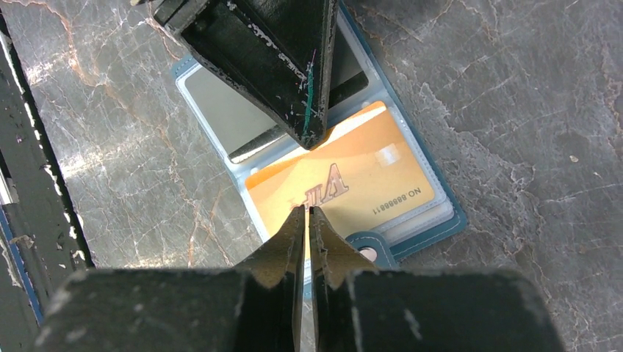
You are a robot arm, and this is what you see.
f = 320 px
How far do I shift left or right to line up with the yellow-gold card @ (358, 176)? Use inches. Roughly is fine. right: 1 inch
